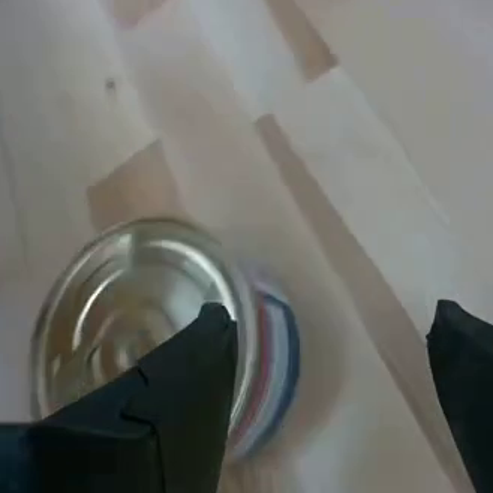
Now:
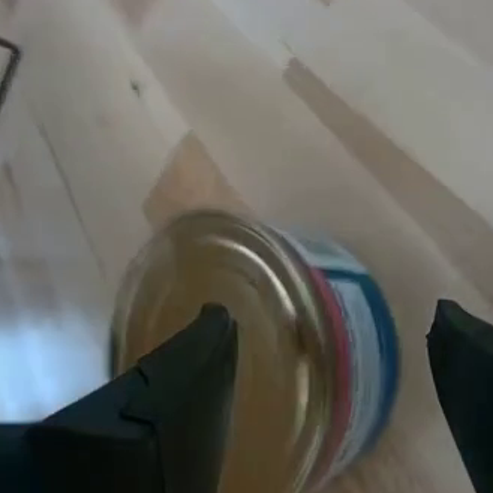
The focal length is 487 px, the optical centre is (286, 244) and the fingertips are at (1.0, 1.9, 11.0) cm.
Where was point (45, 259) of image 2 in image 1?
out of view
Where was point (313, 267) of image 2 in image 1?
[256, 290]
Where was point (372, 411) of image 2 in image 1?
[269, 416]
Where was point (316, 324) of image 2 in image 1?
[253, 337]
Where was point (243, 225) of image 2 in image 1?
[209, 240]
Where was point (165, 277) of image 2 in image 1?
[116, 267]
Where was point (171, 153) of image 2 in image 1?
[131, 154]
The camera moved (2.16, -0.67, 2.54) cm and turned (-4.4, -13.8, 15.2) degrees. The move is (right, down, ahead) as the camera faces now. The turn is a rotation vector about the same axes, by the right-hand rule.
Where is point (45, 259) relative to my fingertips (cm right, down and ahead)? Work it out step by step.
In image 1: out of view, so can't triangulate
Depth by eye ≈ 28.0 cm
Right of the camera = (x − centre x) × depth / focal length = (45 − 286) × 28.0 / 487 = -13.9 cm
Down from the camera = (y − centre y) × depth / focal length = (259 − 244) × 28.0 / 487 = 0.9 cm
Offset = (right, down, depth) − fingertips = (-13.9, 0.9, 28.0) − (1.0, 1.9, 11.0) = (-14.9, -1.0, 17.0) cm
Between the fingers? no
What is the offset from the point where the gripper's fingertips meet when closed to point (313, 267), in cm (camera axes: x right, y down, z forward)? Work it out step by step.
In image 1: (256, 290)
Lens distortion: small
Corrected for the turn = (256, 290) rotated by (4.4, 13.8, -15.2) degrees = (381, 244)
Disparity in x = 381 − 313 = 68 px
Pixels from centre = 381 − 286 = 95 px
Depth = (focal length × move right − pixels from centre × move ahead) / disparity = (487 × 2.16 − 95 × 2.54) / 68 = (1051.92 − 241.3) / 68 = 810.62 / 68 = 11.9 cm
Right of the camera = (x − centre x) × depth / focal length = (313 − 286) × 11.9 / 487 = 0.7 cm
Down from the camera = (y − centre y) × depth / focal length = (267 − 244) × 11.9 / 487 = 0.6 cm
Offset = (right, down, depth) − fingertips = (0.7, 0.6, 11.9) − (1.0, 1.9, 11.0) = (-0.3, -1.3, 0.9) cm
Between the fingers? maybe
